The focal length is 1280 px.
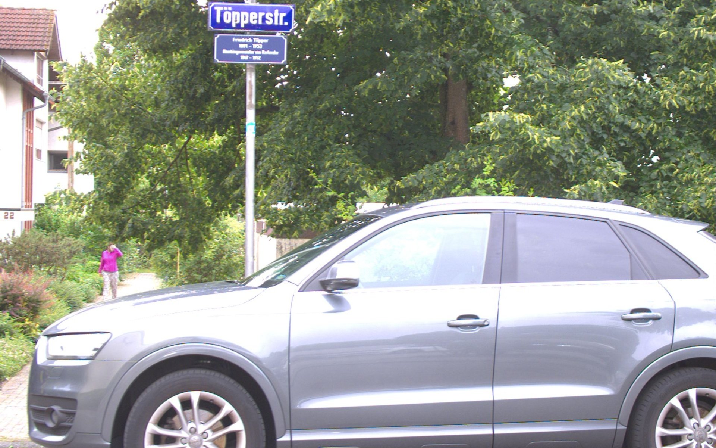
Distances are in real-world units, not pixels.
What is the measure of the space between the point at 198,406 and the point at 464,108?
7.18 m

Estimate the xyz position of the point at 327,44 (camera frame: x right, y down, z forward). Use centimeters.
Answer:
(-30, -180, 1322)

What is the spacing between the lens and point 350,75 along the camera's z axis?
40.3 feet

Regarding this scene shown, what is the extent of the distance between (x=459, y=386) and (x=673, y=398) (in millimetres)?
1114

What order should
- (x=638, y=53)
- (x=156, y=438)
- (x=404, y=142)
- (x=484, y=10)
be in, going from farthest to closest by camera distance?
(x=404, y=142), (x=638, y=53), (x=484, y=10), (x=156, y=438)

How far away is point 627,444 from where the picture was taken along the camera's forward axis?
6.49 meters

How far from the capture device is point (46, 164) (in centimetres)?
4565

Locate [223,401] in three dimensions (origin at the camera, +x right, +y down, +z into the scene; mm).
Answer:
(-654, 893, 6338)

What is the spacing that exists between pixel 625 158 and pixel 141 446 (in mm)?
5395

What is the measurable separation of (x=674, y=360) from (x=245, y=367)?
7.16ft

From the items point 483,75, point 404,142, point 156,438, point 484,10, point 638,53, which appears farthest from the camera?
point 404,142

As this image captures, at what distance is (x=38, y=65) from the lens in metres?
45.6

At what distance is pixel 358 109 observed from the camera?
1221 centimetres

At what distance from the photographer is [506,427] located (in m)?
6.39

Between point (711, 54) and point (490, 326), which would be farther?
point (711, 54)

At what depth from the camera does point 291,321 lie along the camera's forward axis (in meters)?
6.37

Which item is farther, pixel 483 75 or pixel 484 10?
pixel 483 75

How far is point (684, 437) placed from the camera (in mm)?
6527

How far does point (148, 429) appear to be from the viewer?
627cm

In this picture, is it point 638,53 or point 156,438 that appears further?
point 638,53

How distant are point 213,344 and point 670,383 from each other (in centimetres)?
245

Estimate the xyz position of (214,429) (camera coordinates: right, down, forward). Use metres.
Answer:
(-0.70, 1.03, 6.32)

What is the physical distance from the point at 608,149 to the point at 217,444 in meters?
5.15
